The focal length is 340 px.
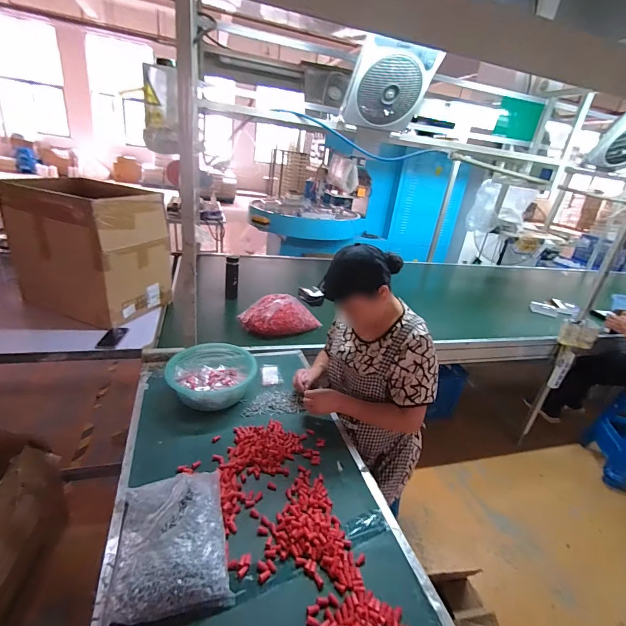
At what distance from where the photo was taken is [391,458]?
1.126 m

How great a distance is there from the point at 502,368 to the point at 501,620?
1.255 m

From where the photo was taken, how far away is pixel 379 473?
3.647ft

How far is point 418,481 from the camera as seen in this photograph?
179.9cm

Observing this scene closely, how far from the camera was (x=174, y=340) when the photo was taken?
4.804ft

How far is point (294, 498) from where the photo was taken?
2.681 feet

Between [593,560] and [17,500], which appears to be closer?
[17,500]

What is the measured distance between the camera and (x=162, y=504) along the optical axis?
70.9 centimetres

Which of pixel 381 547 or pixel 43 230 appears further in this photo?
pixel 43 230

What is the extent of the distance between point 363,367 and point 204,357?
1.814ft

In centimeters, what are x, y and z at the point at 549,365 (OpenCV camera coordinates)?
(137.1, 30.4, 199.1)

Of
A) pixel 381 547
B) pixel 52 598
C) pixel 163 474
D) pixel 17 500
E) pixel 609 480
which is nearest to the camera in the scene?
pixel 381 547

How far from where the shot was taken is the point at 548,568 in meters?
1.474

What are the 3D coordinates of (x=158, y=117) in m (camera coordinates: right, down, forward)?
(-0.595, -0.755, 1.324)

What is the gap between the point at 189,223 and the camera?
3.623ft

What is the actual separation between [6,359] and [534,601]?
7.328ft

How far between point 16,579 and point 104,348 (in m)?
0.712

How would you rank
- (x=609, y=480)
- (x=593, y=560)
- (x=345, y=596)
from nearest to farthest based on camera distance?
(x=345, y=596) → (x=593, y=560) → (x=609, y=480)

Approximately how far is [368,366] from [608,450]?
6.674ft

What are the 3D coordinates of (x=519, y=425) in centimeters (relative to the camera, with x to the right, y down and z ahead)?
(131.0, 71.1, 217.3)

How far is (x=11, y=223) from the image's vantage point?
1.385m

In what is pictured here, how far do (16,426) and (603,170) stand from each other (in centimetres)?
345.1

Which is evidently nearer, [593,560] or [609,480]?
[593,560]
